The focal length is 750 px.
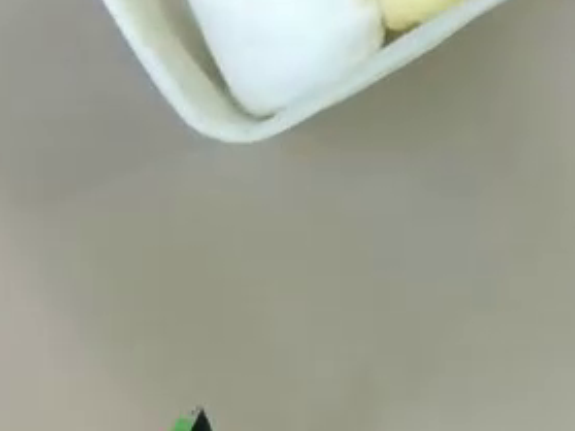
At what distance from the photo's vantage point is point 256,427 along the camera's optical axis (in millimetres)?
465

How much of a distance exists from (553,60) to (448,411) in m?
0.225

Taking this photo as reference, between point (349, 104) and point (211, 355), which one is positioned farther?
point (211, 355)

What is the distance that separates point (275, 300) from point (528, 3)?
22.8cm

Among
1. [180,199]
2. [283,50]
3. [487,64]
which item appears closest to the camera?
[283,50]

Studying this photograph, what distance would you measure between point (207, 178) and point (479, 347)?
193 mm

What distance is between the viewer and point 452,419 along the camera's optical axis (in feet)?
1.488

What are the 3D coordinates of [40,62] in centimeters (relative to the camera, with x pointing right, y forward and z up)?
(-15.0, 42.8, 9.0)

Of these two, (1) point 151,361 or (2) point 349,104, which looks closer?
(2) point 349,104

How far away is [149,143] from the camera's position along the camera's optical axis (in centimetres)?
43.2

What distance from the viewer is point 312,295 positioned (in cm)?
44.3

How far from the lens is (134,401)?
0.468 m

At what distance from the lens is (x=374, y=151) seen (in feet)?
1.384

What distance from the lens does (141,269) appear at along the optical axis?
1.471 ft

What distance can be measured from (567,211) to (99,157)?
27.9 cm

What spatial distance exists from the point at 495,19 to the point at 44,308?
32.6 centimetres

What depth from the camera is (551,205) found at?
41.9 cm

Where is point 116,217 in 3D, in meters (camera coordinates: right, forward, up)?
(-0.103, 0.443, -0.001)

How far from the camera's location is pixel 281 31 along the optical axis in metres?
0.330

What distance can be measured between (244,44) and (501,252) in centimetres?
20.0

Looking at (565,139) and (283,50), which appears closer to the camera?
(283,50)

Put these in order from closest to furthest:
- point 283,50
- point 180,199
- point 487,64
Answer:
1. point 283,50
2. point 487,64
3. point 180,199

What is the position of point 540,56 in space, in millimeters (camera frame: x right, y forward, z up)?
(143, 402, 92)
